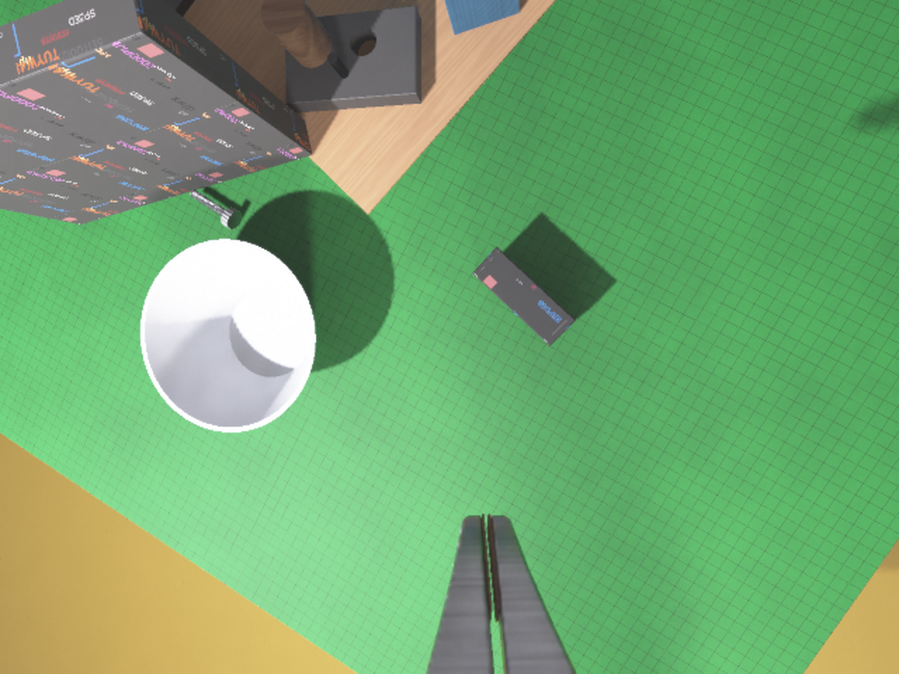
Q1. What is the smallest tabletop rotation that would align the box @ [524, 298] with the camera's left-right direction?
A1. 43°.

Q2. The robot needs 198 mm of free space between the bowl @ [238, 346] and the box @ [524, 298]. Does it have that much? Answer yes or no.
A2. No.

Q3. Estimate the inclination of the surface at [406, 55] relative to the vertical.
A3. 90°.

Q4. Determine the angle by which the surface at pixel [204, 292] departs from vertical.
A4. 27°.

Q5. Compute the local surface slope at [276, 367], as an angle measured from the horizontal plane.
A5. 0°.

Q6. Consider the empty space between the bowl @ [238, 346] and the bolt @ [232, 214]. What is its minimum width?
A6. 35 mm.

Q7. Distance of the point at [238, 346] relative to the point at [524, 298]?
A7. 210 mm.

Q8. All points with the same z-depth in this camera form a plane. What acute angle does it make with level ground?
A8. 10°.

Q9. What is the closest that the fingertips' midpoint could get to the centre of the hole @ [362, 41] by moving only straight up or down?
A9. 245 mm.

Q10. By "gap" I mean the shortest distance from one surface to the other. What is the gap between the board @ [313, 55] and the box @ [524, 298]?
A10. 112 mm.

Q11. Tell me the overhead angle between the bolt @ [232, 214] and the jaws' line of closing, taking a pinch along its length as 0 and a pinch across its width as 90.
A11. 33°.

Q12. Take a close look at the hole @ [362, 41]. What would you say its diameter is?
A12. 18 mm.

